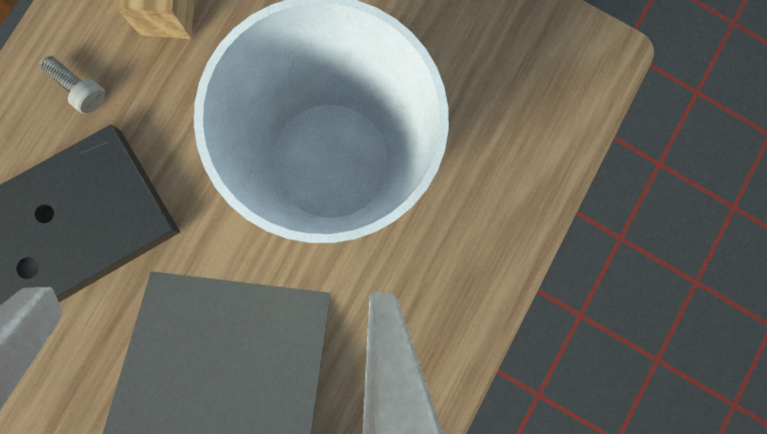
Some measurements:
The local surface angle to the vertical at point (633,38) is 90 degrees.
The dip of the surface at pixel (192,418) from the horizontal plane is 21 degrees.
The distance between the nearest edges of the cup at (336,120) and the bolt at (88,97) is 7.7 cm.
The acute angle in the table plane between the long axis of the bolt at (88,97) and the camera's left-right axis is 40 degrees.
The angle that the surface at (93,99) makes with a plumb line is 1 degree.
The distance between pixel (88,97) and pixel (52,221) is 5.8 cm.
